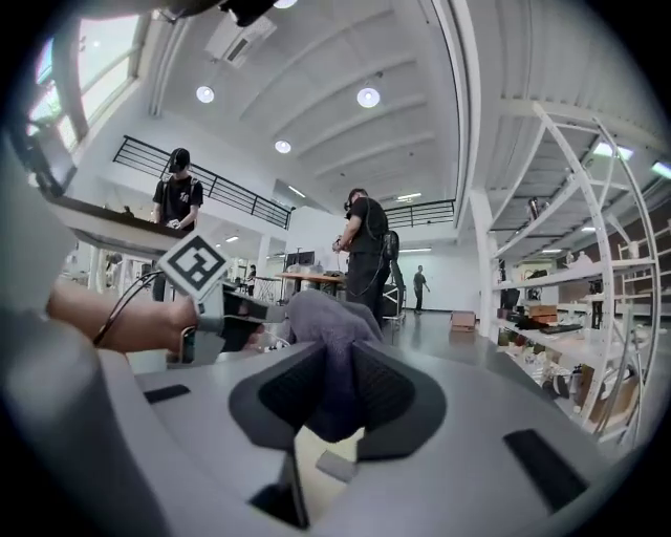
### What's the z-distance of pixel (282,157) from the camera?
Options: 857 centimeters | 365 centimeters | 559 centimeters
559 centimeters

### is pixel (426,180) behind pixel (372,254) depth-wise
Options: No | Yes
Yes

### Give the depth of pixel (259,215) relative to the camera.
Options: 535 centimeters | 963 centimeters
535 centimeters

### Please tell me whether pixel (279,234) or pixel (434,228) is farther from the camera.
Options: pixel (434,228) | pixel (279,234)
pixel (279,234)

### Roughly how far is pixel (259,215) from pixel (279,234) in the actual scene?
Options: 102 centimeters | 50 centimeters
102 centimeters

